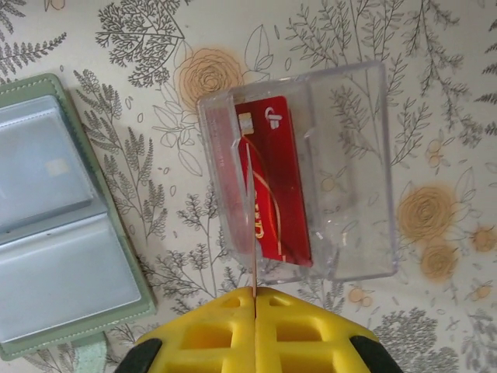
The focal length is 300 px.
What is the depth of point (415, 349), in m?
0.243
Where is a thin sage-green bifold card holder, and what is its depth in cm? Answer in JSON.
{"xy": [73, 283], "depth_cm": 18.9}
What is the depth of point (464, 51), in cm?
19.3
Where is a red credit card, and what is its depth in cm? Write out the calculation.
Pixel: (265, 120)
Opposite edges: (259, 100), (285, 261)
Span in the image = √((285 - 259)² + (261 - 100)²) = 163 px
Real span ≈ 8.8 cm
Depth = focal length × real span / span in the image = 300 × 8.8 / 163 = 16.2 cm
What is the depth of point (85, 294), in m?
0.191
